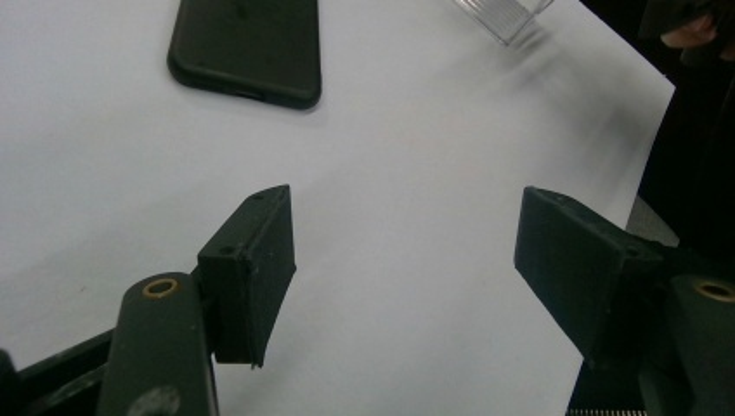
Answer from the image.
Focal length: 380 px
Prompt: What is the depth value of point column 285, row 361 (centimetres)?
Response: Maybe 14.7 centimetres.

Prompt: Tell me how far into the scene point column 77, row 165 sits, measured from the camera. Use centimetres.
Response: Maybe 14.9 centimetres.

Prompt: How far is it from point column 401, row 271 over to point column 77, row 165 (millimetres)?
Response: Estimated: 146 millimetres.

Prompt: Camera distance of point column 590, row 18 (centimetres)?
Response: That's 45.0 centimetres.

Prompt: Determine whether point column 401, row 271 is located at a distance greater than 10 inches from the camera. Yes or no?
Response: no

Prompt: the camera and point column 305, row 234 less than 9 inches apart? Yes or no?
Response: yes

